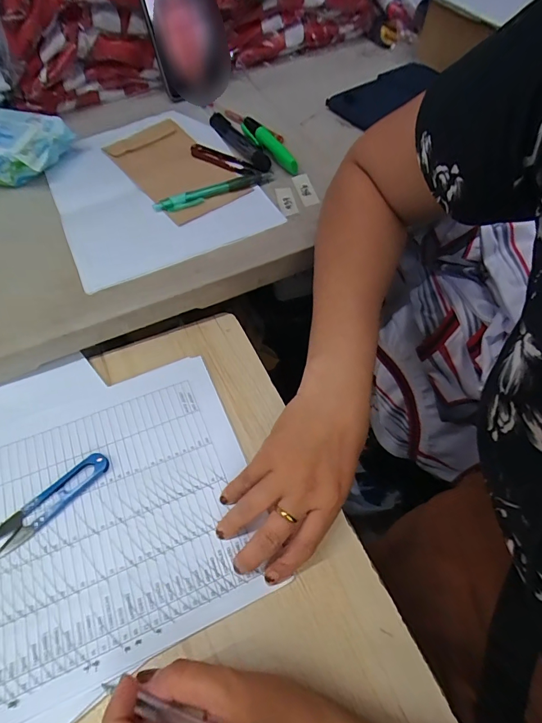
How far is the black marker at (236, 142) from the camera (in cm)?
50.2
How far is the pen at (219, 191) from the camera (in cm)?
44.9
